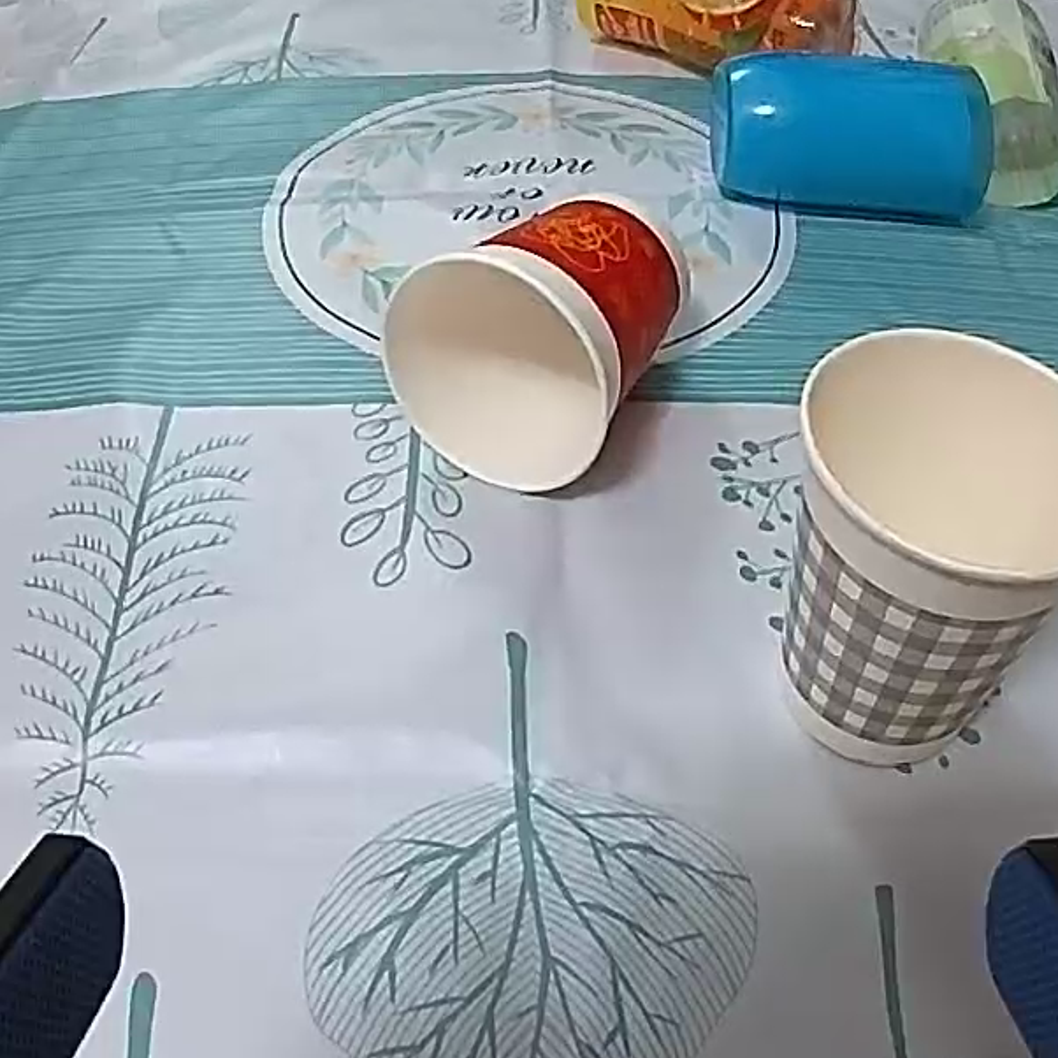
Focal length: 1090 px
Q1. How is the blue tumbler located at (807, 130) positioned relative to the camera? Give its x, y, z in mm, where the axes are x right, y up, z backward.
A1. 98, 154, -369

